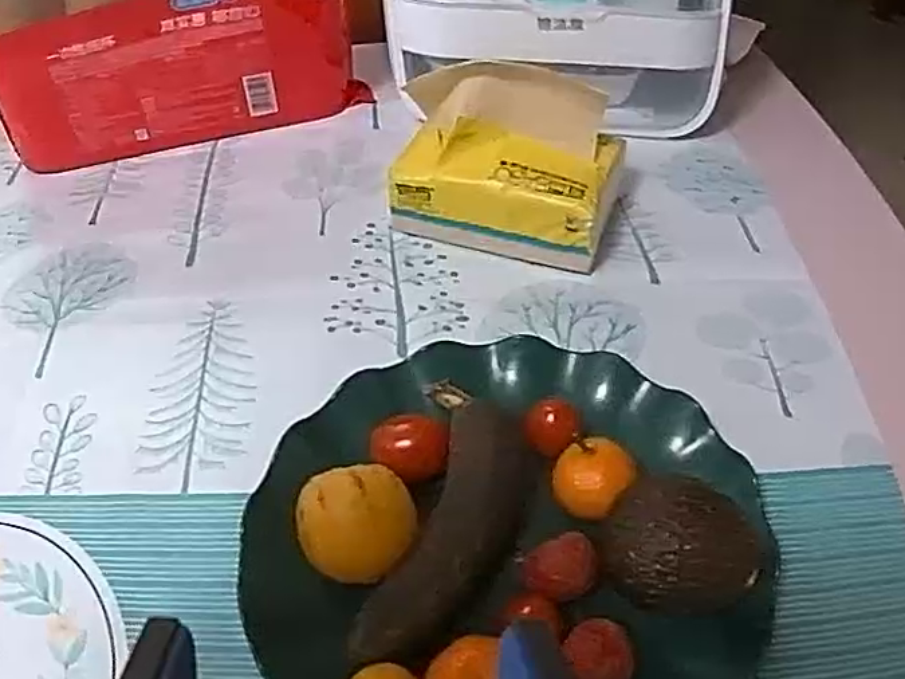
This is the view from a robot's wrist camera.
Two claims: the yellow fruit at [353, 515] is to the left of the dark avocado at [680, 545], or the yellow fruit at [353, 515] is to the right of the dark avocado, from the camera's view. Which direction appears in the true claim: right or left?
Answer: left
If this photo were printed on clear film and viewed from the back, would the yellow fruit at [353, 515] be on the left or right of the dark avocado?
Answer: right
